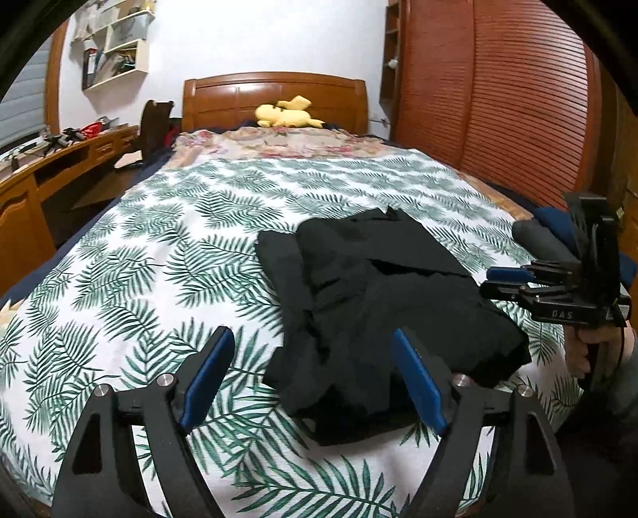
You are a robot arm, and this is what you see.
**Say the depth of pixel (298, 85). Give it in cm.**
around 139.7cm

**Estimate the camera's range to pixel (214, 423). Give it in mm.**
around 141mm

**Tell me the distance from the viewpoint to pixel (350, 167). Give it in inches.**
around 31.4in

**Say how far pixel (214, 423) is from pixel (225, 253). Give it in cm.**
around 24.6cm

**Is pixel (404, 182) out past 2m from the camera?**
nope

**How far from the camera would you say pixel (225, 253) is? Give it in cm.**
around 34.1cm

